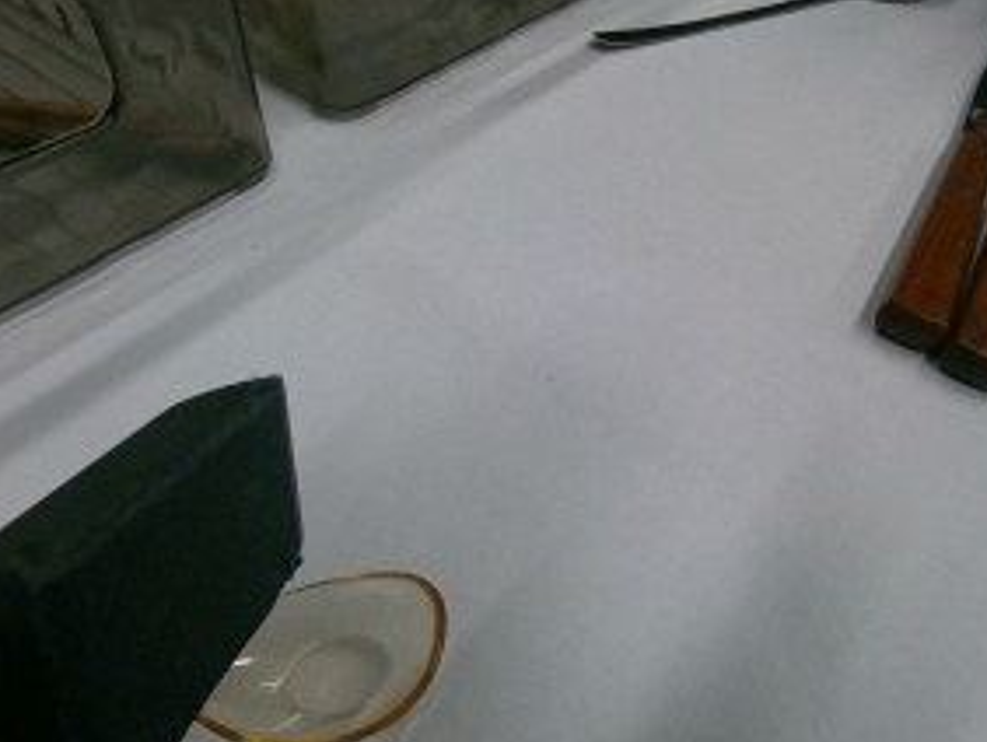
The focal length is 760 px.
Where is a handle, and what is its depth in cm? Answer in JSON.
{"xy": [915, 313], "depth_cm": 17.8}
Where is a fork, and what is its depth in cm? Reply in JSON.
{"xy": [978, 355], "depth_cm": 17.3}
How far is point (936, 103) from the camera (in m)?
0.267
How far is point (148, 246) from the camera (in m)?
0.179
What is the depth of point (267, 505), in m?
0.079
